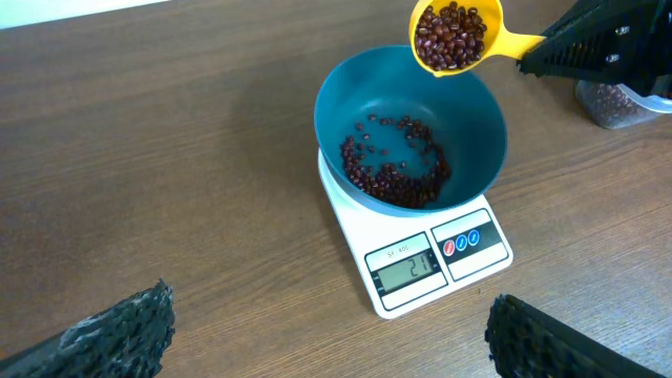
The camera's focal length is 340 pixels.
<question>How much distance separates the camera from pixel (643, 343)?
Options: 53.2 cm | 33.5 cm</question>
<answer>33.5 cm</answer>
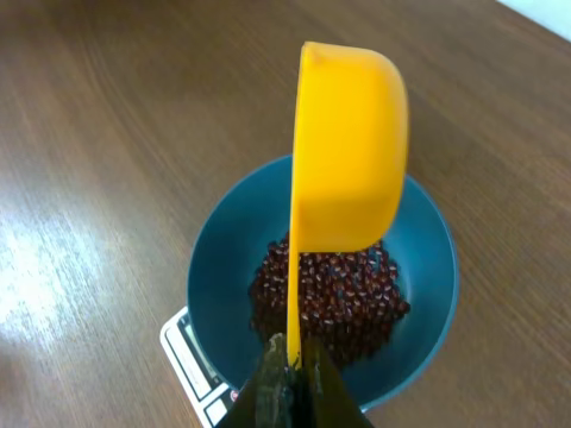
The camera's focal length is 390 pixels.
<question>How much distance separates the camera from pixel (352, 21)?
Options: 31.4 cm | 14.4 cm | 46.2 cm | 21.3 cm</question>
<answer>46.2 cm</answer>
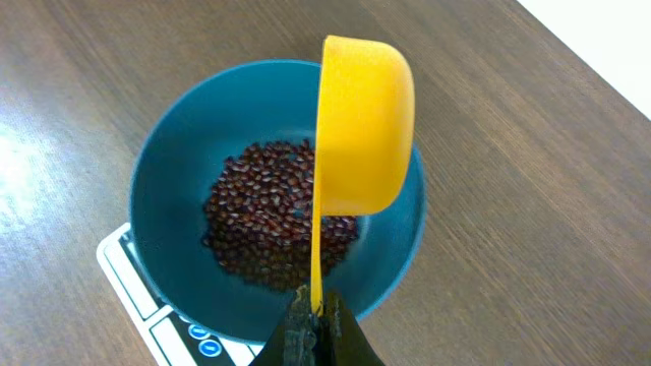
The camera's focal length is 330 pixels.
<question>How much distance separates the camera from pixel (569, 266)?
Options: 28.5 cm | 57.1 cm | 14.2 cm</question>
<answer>28.5 cm</answer>
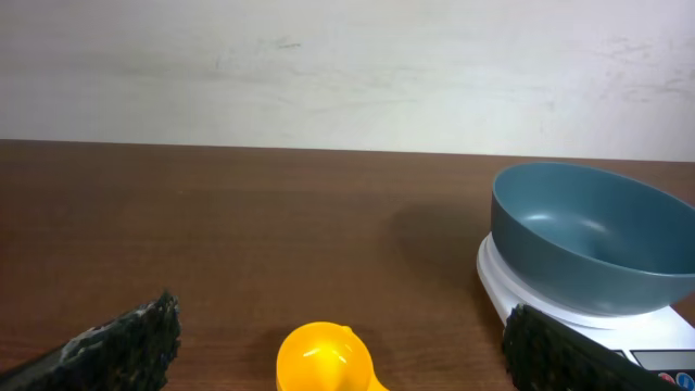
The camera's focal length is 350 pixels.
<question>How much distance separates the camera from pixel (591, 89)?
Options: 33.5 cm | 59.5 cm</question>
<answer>59.5 cm</answer>
